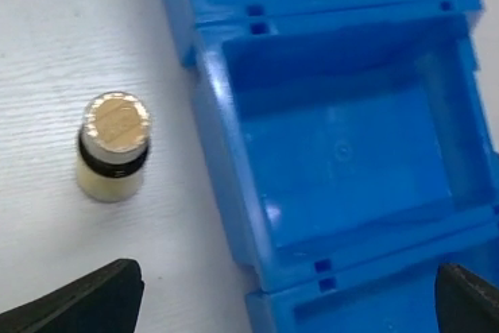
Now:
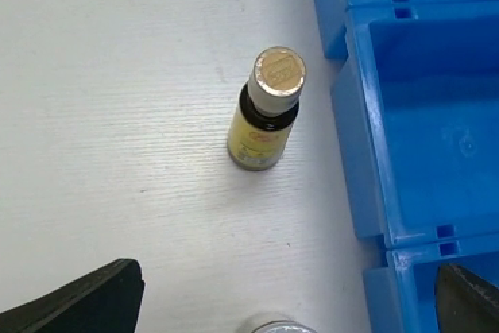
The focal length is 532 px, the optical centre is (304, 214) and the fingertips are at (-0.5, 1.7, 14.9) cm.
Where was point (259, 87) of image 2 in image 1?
[95, 143]
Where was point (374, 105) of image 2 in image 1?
[235, 134]
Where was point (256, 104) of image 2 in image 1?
[97, 156]
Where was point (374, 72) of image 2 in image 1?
[231, 97]
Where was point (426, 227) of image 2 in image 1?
[303, 263]
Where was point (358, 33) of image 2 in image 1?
[210, 55]
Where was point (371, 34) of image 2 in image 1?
[225, 54]
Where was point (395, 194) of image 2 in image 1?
[266, 229]
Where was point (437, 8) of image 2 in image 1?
[297, 20]
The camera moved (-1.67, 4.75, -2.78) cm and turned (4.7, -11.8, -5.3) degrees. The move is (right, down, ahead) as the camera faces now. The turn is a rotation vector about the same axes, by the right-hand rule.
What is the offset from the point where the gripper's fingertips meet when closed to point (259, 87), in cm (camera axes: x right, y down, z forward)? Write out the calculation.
Same point in image 1: (95, 143)
Lens distortion: small
Without the rotation = (95, 143) rotated by (-4.7, 11.8, 5.3) degrees = (220, 177)
Shift in y = 177 - 87 = 90 px
Pixels from centre = 177 - 214 = -37 px
Depth = (focal length · move down - pixels from centre · move ahead) / shift = (532 · 4.75 - (-37) · (-2.78)) / 90 = (2527 - 102.86) / 90 = 2424.14 / 90 = 26.9 cm
Right of the camera = (x - centre x) · depth / focal length = (259 - 304) · 26.9 / 532 = -2.3 cm
Down from the camera = (y - centre y) · depth / focal length = (87 - 214) · 26.9 / 532 = -6.4 cm
Offset = (right, down, depth) - fingertips = (-2.3, -6.4, 26.9) - (-0.5, 1.7, 14.9) = (-1.8, -8.1, 12.0) cm
Would closing now pinch that exact spot? no
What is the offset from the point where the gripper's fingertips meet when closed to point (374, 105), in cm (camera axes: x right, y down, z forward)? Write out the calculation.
Same point in image 1: (235, 134)
Lens distortion: small
Without the rotation = (235, 134) rotated by (-4.7, 11.8, 5.3) degrees = (351, 178)
Shift in y = 178 - 105 = 73 px
Pixels from centre = 178 - 214 = -36 px
Depth = (focal length · move down - pixels from centre · move ahead) / shift = (532 · 4.75 - (-36) · (-2.78)) / 73 = (2527 - 100.08) / 73 = 2426.92 / 73 = 33.2 cm
Right of the camera = (x - centre x) · depth / focal length = (374 - 304) · 33.2 / 532 = 4.4 cm
Down from the camera = (y - centre y) · depth / focal length = (105 - 214) · 33.2 / 532 = -6.8 cm
Offset = (right, down, depth) - fingertips = (4.4, -6.8, 33.2) - (-0.5, 1.7, 14.9) = (4.9, -8.5, 18.3) cm
Would closing now pinch that exact spot? no
